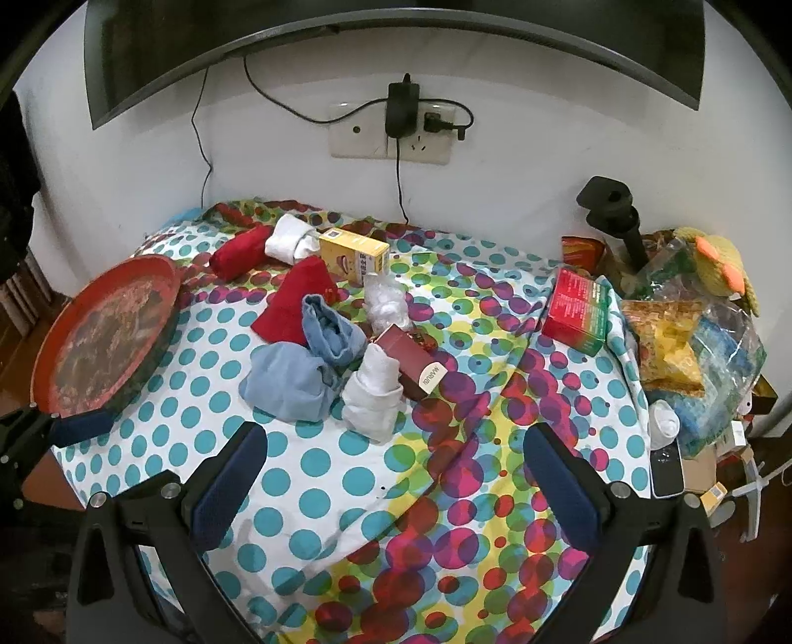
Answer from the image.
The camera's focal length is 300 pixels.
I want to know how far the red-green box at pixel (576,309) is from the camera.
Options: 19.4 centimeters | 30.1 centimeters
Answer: 30.1 centimeters
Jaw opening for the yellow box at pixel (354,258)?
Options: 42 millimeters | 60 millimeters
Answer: 60 millimeters
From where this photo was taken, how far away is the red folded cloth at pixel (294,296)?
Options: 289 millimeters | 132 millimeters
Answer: 289 millimeters
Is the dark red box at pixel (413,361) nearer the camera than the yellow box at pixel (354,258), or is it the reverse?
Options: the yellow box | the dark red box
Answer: the dark red box
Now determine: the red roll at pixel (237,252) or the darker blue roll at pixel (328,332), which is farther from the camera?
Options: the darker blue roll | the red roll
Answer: the red roll
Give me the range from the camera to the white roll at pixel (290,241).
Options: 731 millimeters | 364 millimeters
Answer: 364 millimeters
